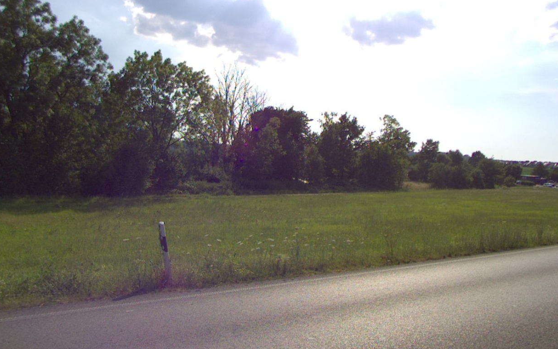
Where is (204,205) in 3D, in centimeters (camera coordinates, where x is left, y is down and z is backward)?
(465, 187, -2750)

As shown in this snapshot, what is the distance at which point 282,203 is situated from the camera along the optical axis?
34397 millimetres

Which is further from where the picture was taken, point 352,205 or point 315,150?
point 315,150

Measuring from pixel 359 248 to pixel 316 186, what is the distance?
52156 millimetres

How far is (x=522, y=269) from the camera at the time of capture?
943cm

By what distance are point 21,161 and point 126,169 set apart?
8.49m

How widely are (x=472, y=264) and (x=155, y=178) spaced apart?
124 ft

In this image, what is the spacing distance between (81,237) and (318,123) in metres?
68.6

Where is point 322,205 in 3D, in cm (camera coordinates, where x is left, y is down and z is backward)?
(-331, 234, -3561)

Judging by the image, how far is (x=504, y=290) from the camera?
7.36 meters

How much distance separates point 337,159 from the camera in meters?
80.6

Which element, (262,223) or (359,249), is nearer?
(359,249)

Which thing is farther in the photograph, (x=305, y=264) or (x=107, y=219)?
(x=107, y=219)

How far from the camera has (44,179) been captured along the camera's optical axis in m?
33.3

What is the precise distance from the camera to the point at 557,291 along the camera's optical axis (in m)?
7.43

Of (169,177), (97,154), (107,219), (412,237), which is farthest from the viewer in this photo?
(169,177)

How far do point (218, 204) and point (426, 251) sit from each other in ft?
70.5

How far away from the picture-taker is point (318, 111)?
80047 mm

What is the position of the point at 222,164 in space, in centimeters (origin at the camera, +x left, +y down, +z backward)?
(838, -141, -6544)

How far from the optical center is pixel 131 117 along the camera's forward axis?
4054 cm

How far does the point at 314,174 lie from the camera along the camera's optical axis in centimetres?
6691

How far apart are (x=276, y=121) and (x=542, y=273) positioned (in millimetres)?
60287

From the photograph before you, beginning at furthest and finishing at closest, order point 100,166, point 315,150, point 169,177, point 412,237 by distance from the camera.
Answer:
point 315,150 > point 169,177 > point 100,166 > point 412,237
